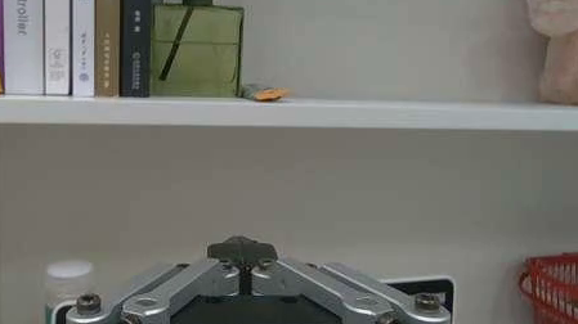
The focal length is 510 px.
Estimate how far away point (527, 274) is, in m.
0.745
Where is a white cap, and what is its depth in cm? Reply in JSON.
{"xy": [67, 279], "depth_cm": 41.5}
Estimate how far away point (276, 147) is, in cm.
66.3
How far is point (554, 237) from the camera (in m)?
0.769
